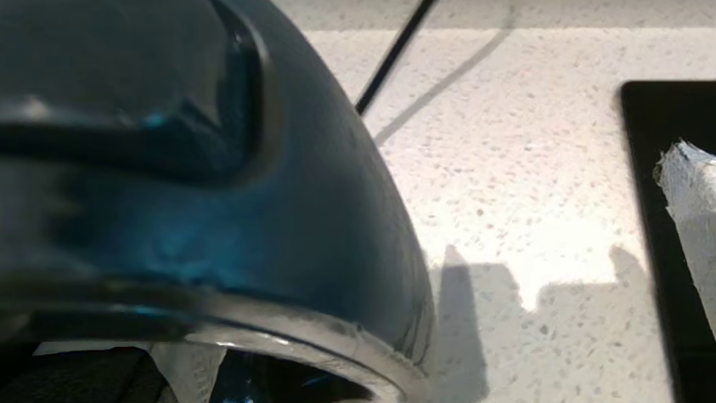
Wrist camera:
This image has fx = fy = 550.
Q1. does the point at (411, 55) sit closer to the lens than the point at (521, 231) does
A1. nope

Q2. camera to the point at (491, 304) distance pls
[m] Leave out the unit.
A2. 0.298

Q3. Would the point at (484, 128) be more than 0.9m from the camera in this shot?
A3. nope

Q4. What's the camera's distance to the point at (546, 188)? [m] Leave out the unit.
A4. 0.331

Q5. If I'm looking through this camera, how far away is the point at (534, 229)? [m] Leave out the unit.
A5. 0.318

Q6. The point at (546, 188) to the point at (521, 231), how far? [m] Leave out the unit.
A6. 0.035

